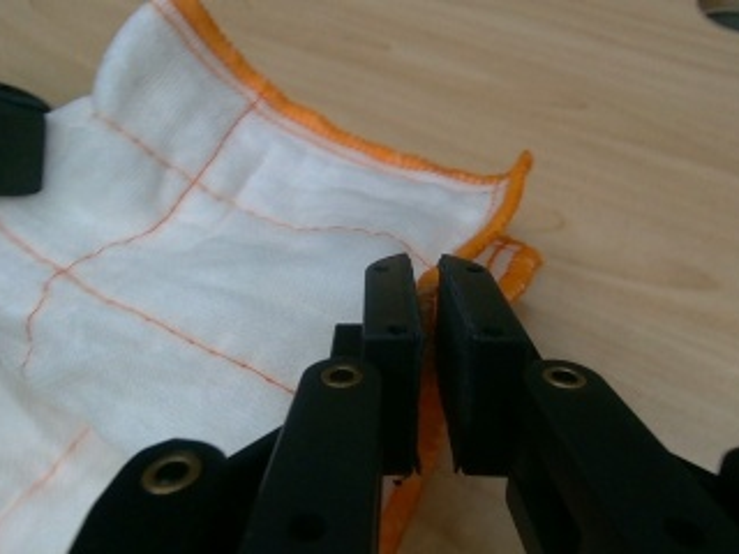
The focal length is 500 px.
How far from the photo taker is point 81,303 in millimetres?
124

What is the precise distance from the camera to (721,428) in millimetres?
137

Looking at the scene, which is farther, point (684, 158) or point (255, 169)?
point (684, 158)

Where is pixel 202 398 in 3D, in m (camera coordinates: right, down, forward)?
(-0.036, 0.026, 0.107)

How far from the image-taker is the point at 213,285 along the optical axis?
0.12m

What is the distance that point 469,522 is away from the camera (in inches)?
5.15

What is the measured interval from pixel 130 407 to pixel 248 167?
0.273 feet

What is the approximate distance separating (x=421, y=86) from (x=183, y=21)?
119mm

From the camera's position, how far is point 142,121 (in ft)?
0.45

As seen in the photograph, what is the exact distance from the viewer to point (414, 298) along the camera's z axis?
86mm

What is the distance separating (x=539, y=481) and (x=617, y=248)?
0.413 feet

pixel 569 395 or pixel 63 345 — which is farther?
pixel 63 345

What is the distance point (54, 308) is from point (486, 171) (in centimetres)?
15.0

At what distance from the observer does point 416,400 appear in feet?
0.25

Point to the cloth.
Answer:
(220,257)

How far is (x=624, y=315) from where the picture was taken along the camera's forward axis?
0.16m

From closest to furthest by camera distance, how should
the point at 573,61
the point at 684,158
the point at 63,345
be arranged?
the point at 63,345
the point at 684,158
the point at 573,61

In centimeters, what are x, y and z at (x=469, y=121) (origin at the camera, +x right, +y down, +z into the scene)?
(4.3, -6.6, 21.2)
